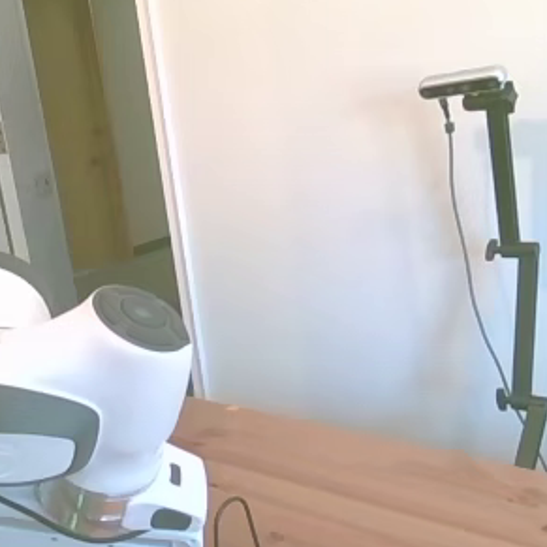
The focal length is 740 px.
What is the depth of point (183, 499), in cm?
55.9
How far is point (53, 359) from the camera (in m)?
0.46
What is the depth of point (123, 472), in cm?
51.5
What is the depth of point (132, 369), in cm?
46.3
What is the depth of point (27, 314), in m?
0.50
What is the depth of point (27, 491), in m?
0.56
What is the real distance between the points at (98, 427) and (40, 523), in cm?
15.0
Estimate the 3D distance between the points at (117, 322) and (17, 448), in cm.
9.7
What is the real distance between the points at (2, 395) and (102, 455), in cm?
9.2
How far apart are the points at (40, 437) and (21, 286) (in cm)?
12.6
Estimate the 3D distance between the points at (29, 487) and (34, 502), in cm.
1.2
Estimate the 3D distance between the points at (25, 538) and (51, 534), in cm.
2.1
